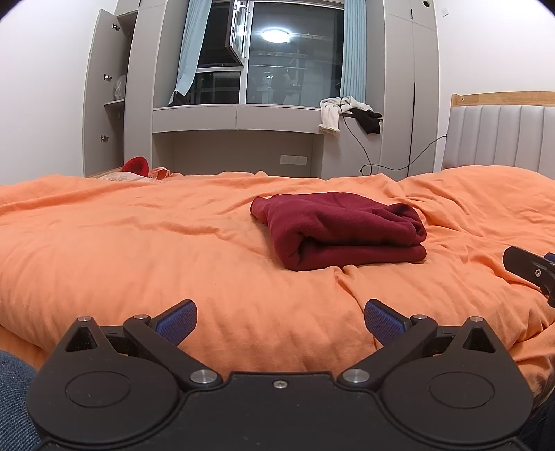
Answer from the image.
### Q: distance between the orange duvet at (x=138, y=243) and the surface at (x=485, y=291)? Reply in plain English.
0.42m

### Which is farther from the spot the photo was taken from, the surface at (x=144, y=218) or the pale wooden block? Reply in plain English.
I don't see the pale wooden block anywhere in the frame.

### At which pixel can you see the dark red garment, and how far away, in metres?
(x=338, y=230), 0.29m

